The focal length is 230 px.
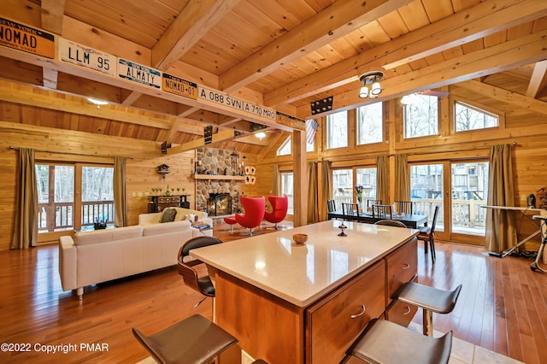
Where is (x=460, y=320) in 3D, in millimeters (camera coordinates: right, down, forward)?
(1994, 1483, 2414)

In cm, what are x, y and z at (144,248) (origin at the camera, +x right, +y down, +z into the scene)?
(-196, 100, 342)

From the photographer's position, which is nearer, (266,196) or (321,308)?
(321,308)

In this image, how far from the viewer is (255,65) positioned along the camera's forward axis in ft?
6.95

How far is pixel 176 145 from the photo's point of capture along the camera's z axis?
24.1 ft

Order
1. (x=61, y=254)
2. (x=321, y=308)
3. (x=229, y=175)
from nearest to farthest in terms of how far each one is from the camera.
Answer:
(x=321, y=308) < (x=61, y=254) < (x=229, y=175)

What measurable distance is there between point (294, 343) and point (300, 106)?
9.73 ft

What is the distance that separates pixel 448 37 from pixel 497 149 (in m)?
4.54

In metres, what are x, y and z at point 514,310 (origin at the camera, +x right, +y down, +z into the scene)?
(2.72, 1.45, 2.55)

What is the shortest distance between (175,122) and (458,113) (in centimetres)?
757

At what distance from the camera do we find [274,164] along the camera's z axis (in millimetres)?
9594

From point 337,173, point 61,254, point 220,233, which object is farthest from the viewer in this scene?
point 337,173

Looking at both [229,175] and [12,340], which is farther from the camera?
[229,175]

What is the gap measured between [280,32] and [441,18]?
1223 mm

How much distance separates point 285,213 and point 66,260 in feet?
16.8

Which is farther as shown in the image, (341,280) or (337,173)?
(337,173)

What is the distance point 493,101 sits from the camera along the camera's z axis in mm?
4852

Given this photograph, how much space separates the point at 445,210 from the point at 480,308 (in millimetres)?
3471

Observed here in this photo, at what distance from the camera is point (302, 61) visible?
2.33 metres

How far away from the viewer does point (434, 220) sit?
405cm

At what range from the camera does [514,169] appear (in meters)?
4.67

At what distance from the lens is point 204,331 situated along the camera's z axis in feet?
3.89

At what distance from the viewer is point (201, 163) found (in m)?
8.67
